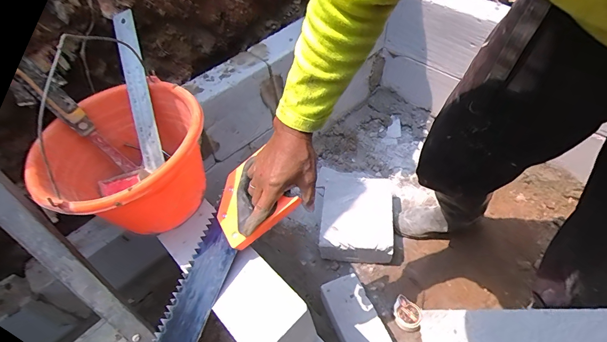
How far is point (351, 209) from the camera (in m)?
0.94
